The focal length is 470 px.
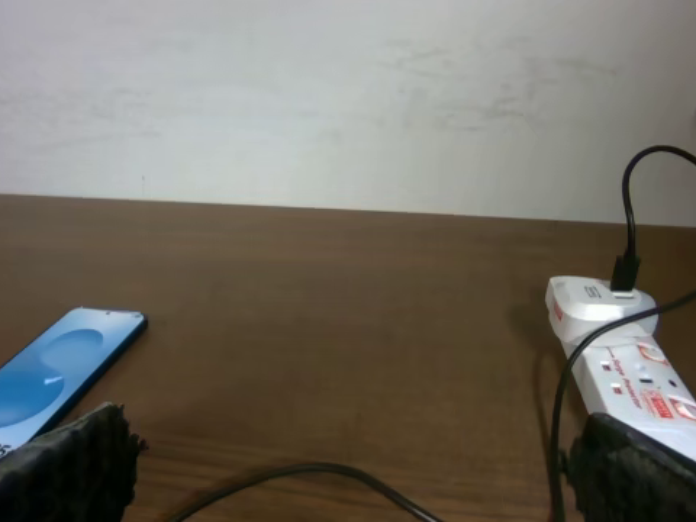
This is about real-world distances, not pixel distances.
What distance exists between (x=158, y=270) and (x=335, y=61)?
30.7 cm

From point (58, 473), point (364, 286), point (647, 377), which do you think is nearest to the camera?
point (58, 473)

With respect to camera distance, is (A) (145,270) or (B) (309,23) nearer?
(A) (145,270)

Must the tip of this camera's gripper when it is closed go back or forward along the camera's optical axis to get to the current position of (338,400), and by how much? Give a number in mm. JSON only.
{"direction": "forward", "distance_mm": 237}

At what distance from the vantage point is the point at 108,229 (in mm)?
581

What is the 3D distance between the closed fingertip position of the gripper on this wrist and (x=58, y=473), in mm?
51

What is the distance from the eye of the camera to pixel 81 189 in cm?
67.1

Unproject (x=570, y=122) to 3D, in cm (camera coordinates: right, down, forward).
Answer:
(26.0, -16.2, 54.2)

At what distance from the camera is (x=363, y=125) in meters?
0.575

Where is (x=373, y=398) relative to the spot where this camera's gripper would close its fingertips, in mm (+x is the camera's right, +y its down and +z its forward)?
(17, 63, 239)

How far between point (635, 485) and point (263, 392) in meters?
0.293

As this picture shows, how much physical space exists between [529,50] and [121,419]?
0.551 meters

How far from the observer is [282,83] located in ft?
1.851

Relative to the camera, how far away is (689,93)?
0.510 meters

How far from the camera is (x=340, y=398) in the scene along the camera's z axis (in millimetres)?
334

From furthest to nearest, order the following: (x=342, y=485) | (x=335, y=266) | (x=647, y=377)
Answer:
(x=335, y=266)
(x=647, y=377)
(x=342, y=485)

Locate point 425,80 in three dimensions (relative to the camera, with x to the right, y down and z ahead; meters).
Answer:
(0.090, -0.209, 0.541)

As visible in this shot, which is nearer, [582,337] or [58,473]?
[58,473]

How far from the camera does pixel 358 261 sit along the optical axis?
0.509 m

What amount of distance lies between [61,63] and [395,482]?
0.623m

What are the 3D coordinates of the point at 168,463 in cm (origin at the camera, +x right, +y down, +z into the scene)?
(-10.9, 12.4, 28.8)

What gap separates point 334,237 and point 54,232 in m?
0.340

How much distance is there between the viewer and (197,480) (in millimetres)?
277

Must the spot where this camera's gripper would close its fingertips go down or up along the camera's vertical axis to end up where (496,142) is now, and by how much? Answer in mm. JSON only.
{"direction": "up", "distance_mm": 177}

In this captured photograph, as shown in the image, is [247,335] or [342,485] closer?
[342,485]

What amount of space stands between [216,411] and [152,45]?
1.495ft

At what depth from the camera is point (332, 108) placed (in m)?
0.570
